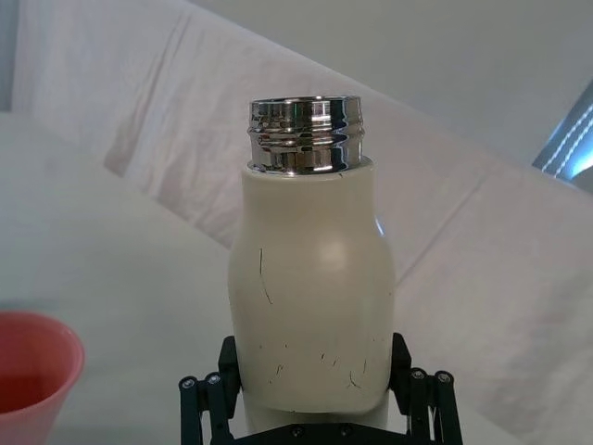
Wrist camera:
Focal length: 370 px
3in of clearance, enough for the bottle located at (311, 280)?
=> Yes
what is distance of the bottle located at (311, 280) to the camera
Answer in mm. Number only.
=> 118
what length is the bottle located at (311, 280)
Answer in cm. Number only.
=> 11.3
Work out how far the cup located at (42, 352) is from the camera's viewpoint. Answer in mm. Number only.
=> 205
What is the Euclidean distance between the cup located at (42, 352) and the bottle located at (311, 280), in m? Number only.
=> 0.181
